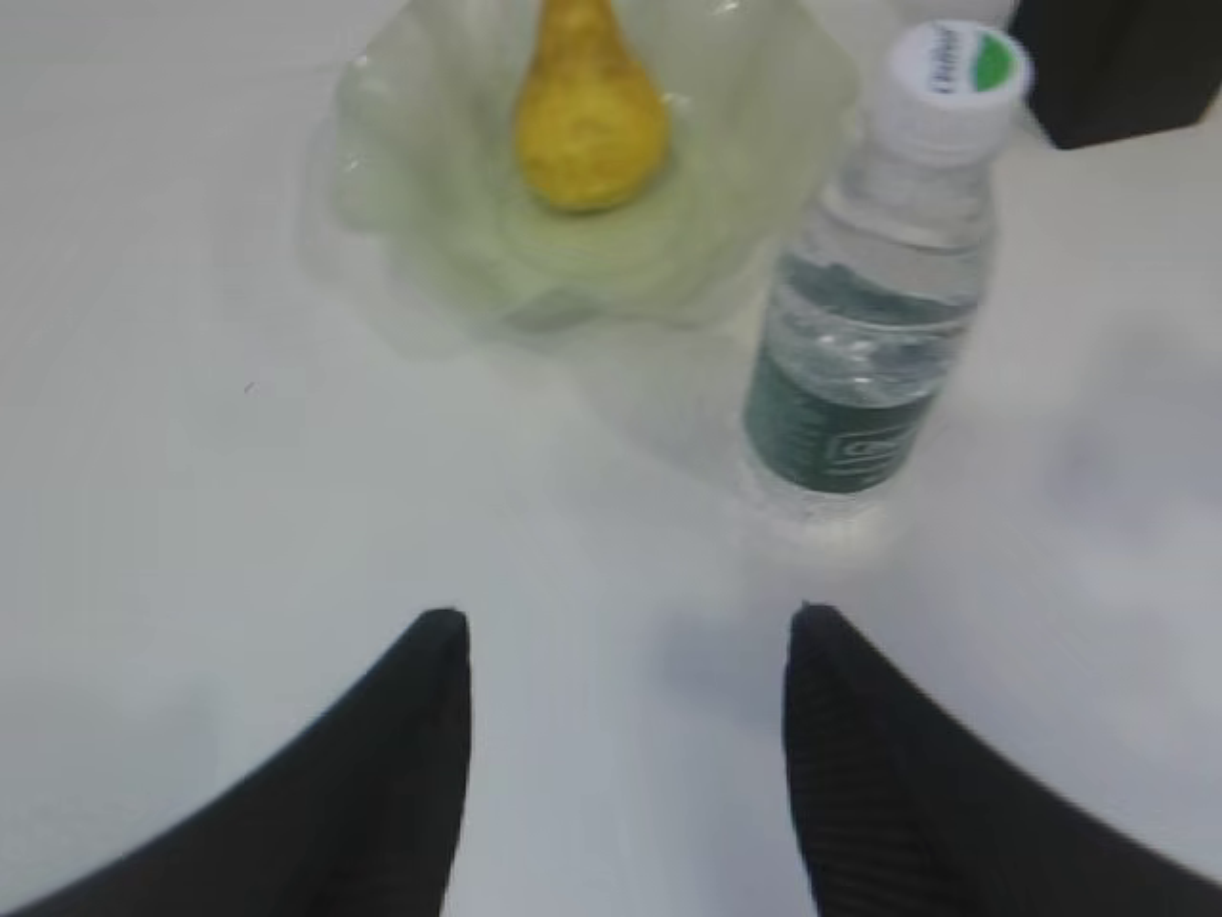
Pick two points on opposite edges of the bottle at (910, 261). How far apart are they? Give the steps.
Physical size ≈ 5.2 cm
Edge pixels: (804, 214), (984, 294)
Size in pixels = √((984 − 804)² + (294 − 214)²) = 197 px
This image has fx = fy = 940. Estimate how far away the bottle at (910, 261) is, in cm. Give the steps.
Depth = focal length × physical size ÷ size in pixels = 940 × 5.2 ÷ 197 = 24.8 cm
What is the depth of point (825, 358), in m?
0.27
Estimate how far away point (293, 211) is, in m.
0.43
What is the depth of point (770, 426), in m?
0.31
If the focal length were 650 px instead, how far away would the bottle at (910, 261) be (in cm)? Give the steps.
Depth = focal length × physical size ÷ size in pixels = 650 × 5.2 ÷ 197 = 17.2 cm
